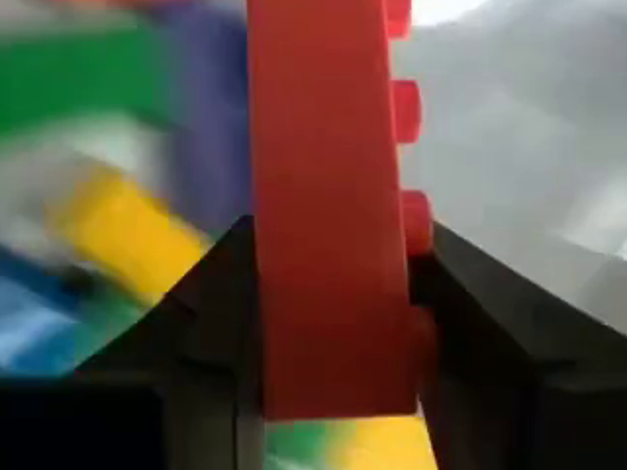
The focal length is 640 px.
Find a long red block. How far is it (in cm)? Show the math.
Location: (322, 124)
Opposite edges: (252, 181), (399, 173)
Span in pixels = sqrt((399 - 252)^2 + (181 - 173)^2) = 147 px
Actual span ≈ 1.9 cm
Depth = focal length * actual span / span in pixels = 640 * 1.9 / 147 = 8.3 cm
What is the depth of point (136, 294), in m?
0.19
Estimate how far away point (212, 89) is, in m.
0.21
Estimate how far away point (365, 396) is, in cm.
8.0
